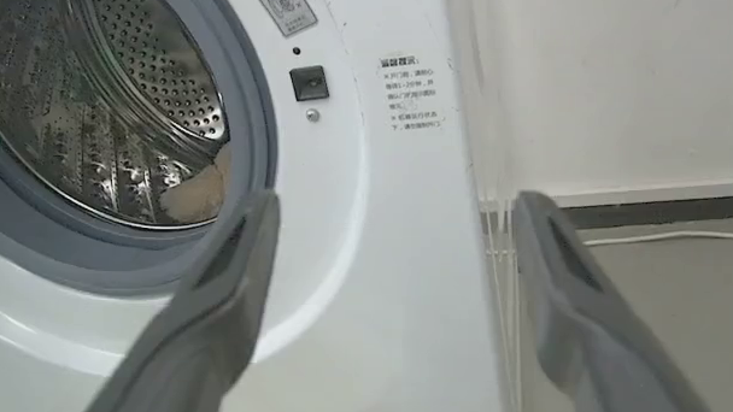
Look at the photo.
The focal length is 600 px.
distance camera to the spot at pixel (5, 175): 0.553 meters.
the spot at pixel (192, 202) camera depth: 0.693 meters.
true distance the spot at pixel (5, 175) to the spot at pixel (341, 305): 0.355 meters.
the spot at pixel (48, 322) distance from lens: 0.557 meters.
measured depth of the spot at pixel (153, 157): 0.724 meters.
